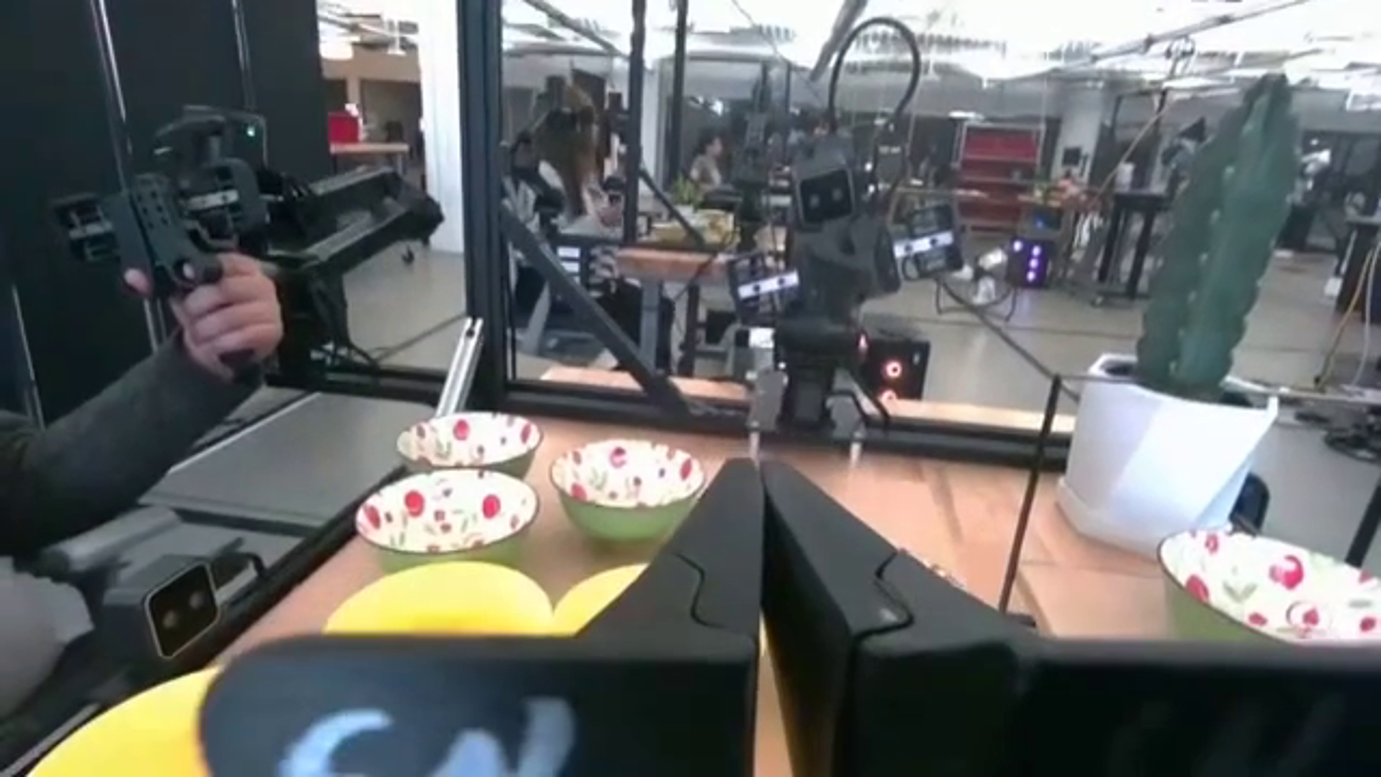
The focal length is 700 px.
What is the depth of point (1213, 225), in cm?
54.1
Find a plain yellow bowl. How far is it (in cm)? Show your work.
Pixel: (467, 596)
Opposite edges: (352, 597), (547, 597)
Span in the image = 547 - 352 = 195 px
True span ~ 11.7 cm
Depth = focal length * true span / span in the image = 700 * 11.7 / 195 = 42.0 cm
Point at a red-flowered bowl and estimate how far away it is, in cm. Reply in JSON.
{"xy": [454, 514], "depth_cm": 56.6}
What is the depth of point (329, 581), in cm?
52.1
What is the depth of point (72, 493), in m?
0.610
